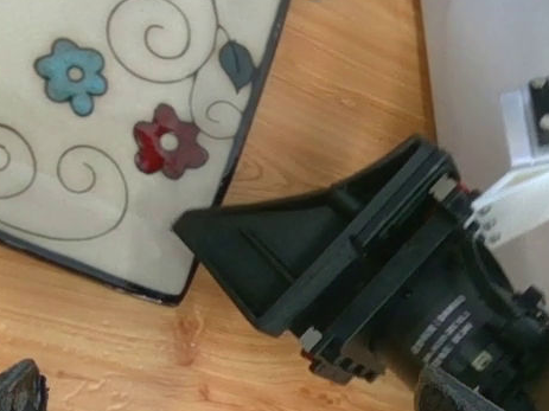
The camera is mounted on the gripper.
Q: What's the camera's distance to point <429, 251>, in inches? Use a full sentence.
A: Looking through the camera, point <429, 251> is about 12.1 inches away.
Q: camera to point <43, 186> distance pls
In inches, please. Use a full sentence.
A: The depth of point <43, 186> is 14.5 inches.
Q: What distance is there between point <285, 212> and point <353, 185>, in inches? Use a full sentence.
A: Point <285, 212> and point <353, 185> sit about 1.3 inches from each other.
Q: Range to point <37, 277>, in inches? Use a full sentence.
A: Point <37, 277> lies at roughly 14.6 inches from the camera.
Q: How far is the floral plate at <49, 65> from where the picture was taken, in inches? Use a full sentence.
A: The camera is separated from the floral plate at <49, 65> by 15.0 inches.
